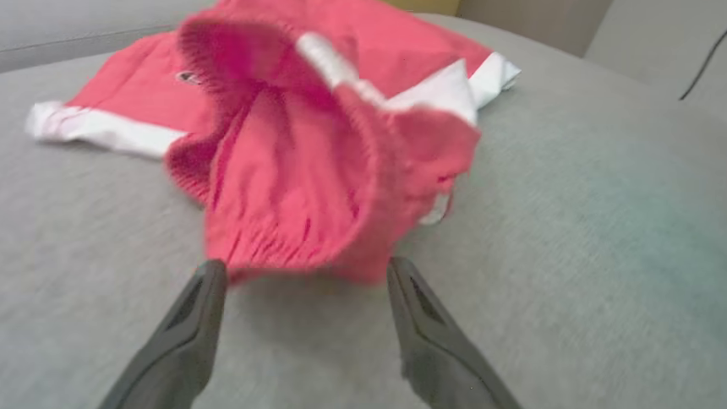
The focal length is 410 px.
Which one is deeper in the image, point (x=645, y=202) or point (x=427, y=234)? point (x=645, y=202)
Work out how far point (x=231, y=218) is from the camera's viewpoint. around 12.4 cm
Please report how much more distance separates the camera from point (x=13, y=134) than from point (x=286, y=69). around 3.8 cm
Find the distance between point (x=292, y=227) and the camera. around 12.4 cm
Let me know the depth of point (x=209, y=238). around 12.4 cm
